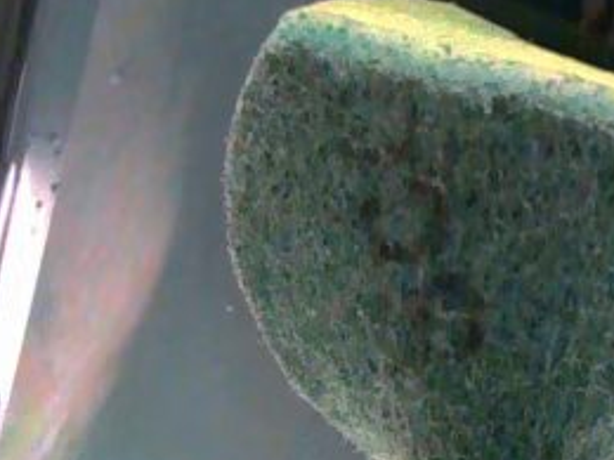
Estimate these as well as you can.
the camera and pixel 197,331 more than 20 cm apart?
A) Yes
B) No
B)
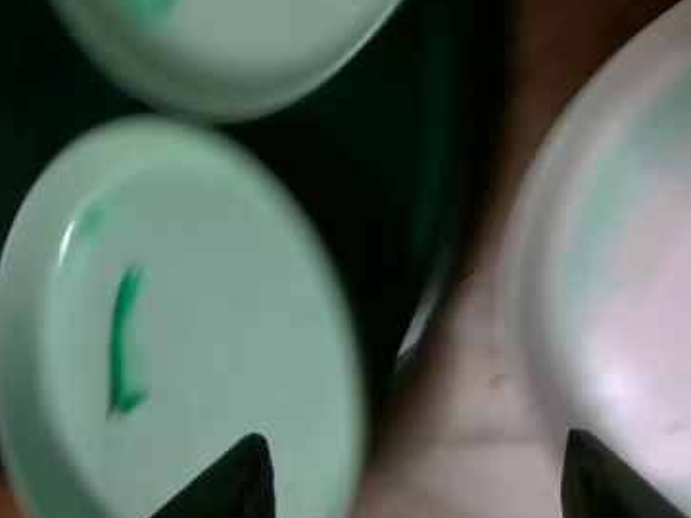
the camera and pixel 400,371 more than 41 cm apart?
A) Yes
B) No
B)
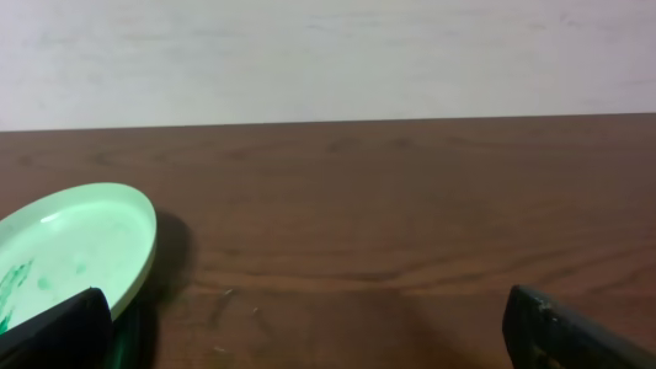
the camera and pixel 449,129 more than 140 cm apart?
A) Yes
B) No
B)
